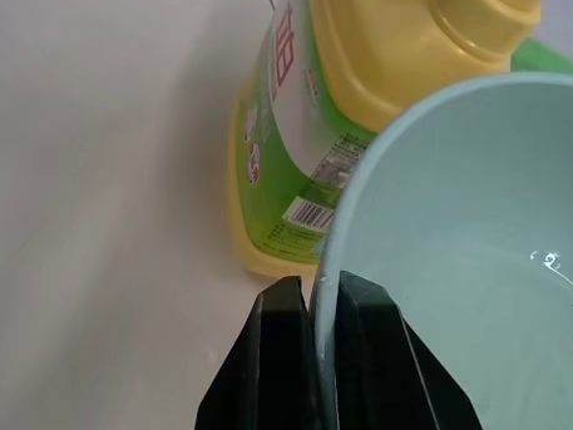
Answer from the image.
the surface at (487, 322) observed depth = 13.1 cm
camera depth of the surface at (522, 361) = 13.0 cm
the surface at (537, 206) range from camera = 13.5 cm
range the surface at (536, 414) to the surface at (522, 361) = 1.4 cm
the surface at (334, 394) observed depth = 6.9 cm
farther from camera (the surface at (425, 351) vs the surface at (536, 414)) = the surface at (536, 414)
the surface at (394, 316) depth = 7.1 cm
